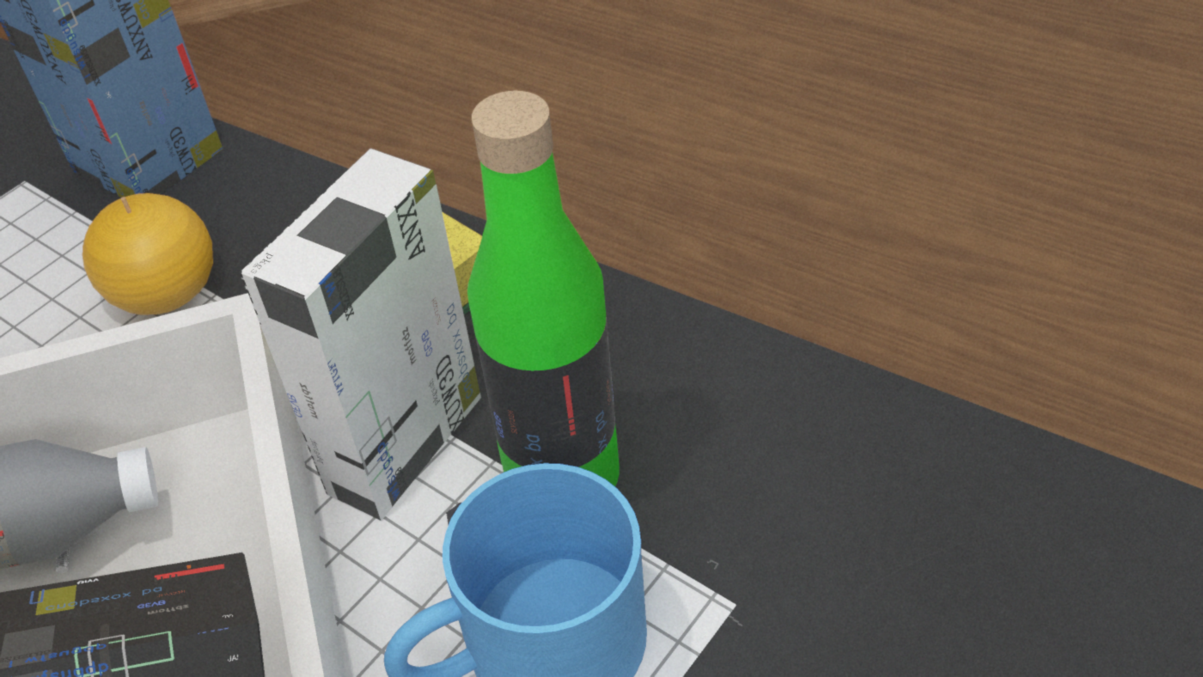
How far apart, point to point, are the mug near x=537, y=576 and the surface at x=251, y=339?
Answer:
18.6 centimetres
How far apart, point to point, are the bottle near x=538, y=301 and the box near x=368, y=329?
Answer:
9.1 centimetres
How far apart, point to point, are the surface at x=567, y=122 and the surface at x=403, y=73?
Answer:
31.6 centimetres
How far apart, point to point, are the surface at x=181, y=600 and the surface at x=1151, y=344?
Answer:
138.7 centimetres
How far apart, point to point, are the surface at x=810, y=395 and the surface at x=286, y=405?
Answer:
28.0 centimetres
